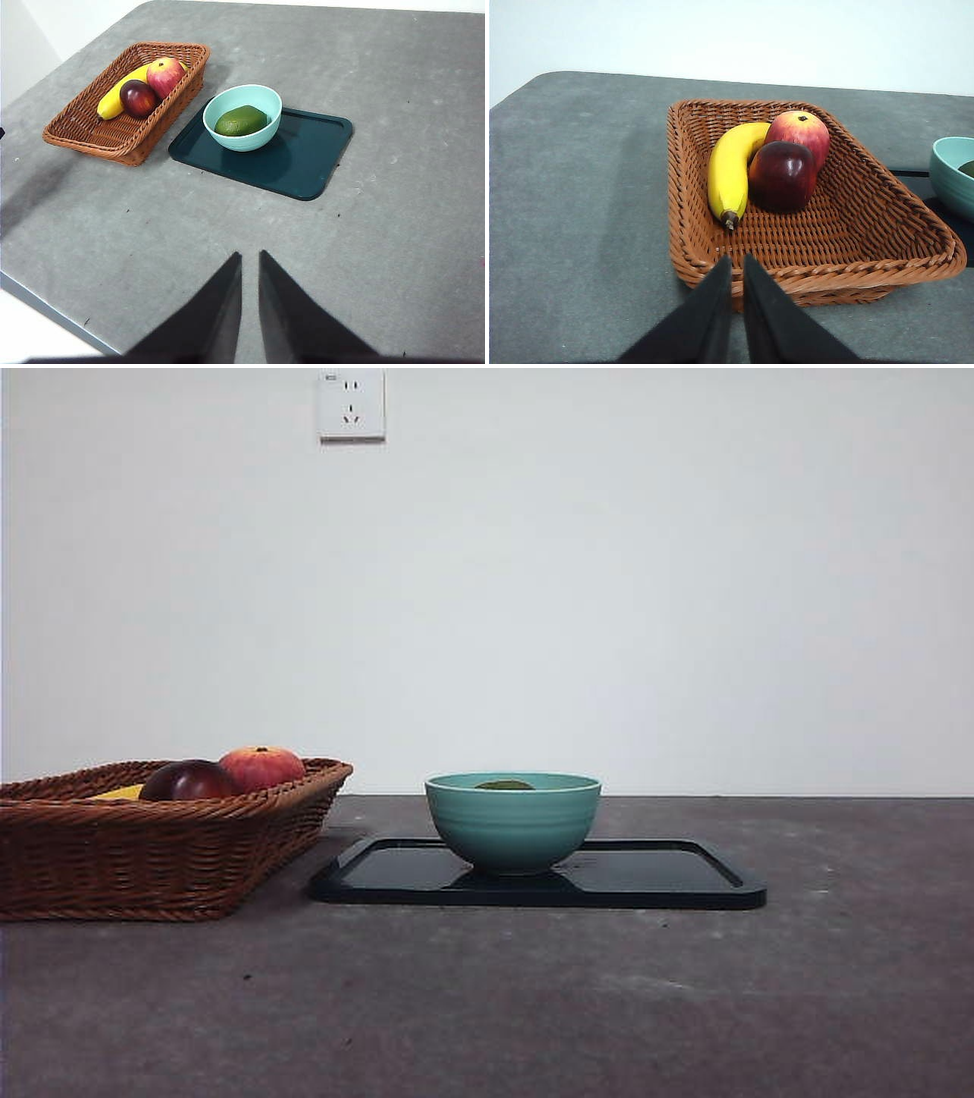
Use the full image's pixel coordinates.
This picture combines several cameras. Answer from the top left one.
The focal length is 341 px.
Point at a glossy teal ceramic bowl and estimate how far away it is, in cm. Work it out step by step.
Position in the image: (244, 143)
Edge pixels: (202, 118), (280, 118)
Span in pixels = 280 − 202 = 78 px
Real span ≈ 11.7 cm
Distance from the camera = focal length × real span / span in pixels = 341 × 11.7 / 78 = 51.1 cm
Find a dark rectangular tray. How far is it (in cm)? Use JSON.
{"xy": [302, 155], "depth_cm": 50.3}
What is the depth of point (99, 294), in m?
0.428
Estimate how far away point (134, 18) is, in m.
0.944
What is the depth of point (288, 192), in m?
0.463
